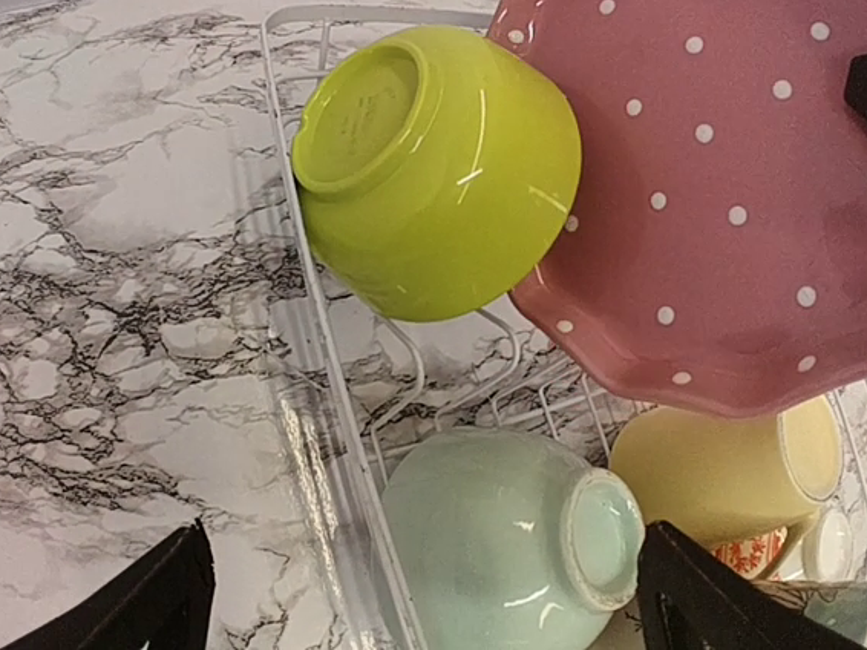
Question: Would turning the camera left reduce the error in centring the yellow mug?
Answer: no

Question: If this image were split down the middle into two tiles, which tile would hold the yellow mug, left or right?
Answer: right

